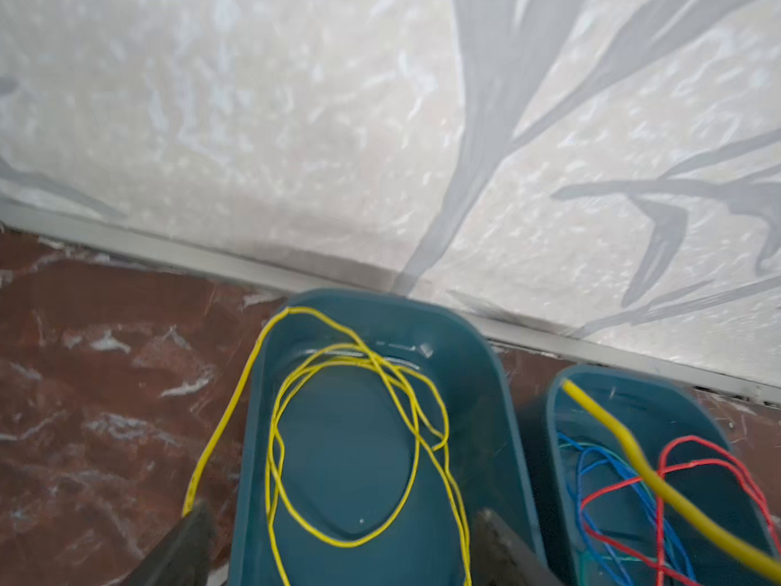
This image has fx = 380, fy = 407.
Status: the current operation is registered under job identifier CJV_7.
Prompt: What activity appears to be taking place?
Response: Sorting cords by colour into containers, apparently.

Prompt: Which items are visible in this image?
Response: Two teal containers, yellow, red, blue and green cords, a reddish-brown marbled surface, a patterned wall and parts of a gripper are visible.

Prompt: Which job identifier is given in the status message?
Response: The job identifier given is CJV_7.

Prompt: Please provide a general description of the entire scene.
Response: Two teal containers stand on a reddish-brown marbled surface against a pale wall decorated with grey plant-like shapes. The container on the left holds looped yellow cord, while the one on the right holds blue, red and green cords. Dark, blurred parts of a gripper appear at the bottom edge.

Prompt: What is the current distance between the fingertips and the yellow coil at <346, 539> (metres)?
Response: 0.164m

